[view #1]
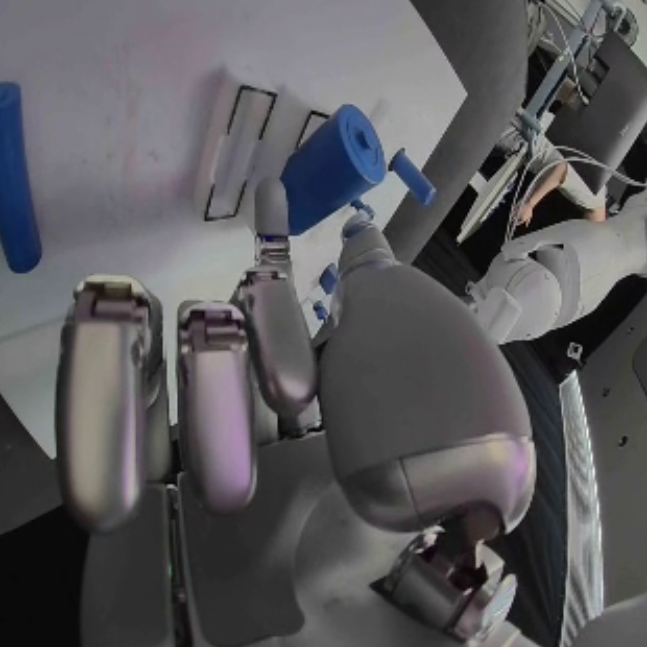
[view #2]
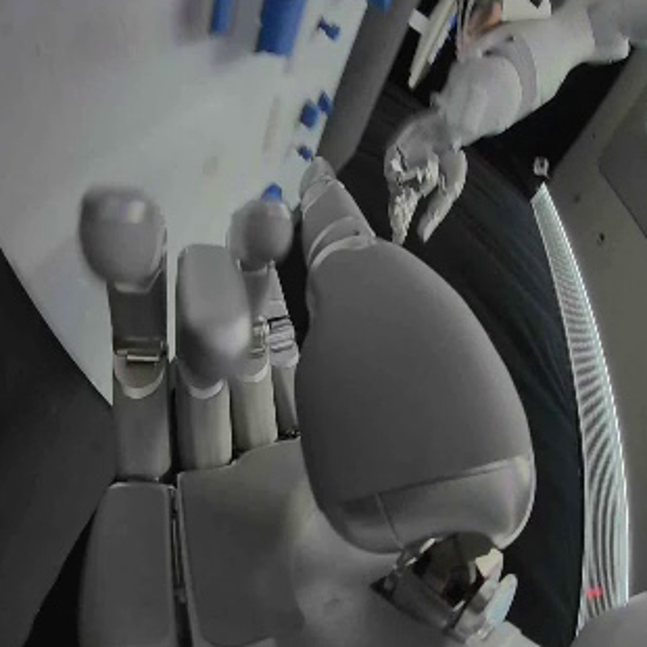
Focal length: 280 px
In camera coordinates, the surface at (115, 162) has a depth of 10.5 cm.
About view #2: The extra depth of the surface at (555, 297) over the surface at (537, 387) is 58.5 cm.
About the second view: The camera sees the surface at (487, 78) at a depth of 26.8 cm.
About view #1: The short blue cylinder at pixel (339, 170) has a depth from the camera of 10.5 cm.
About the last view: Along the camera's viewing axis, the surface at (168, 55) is 9.6 cm out.
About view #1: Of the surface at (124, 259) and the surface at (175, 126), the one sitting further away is the surface at (124, 259).
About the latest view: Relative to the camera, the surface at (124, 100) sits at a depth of 9.0 cm.
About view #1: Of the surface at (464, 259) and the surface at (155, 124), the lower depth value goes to the surface at (155, 124).
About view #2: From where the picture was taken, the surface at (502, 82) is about 26.6 cm away.
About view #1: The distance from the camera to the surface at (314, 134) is 11.1 cm.
